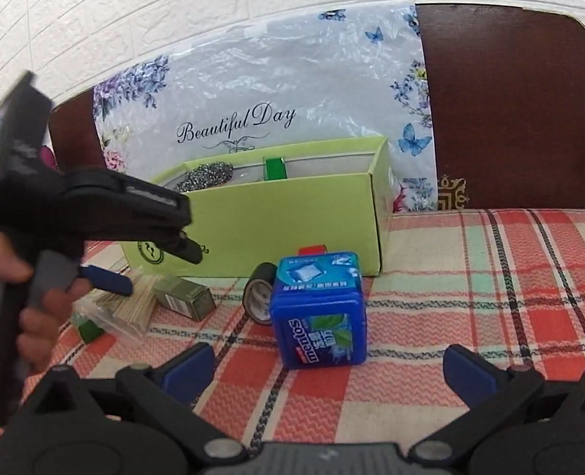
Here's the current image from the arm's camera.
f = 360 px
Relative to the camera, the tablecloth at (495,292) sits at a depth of 23.9 centimetres.
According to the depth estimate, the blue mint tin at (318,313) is 19.3 centimetres from the camera.
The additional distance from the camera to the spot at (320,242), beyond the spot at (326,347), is 8.4 centimetres.
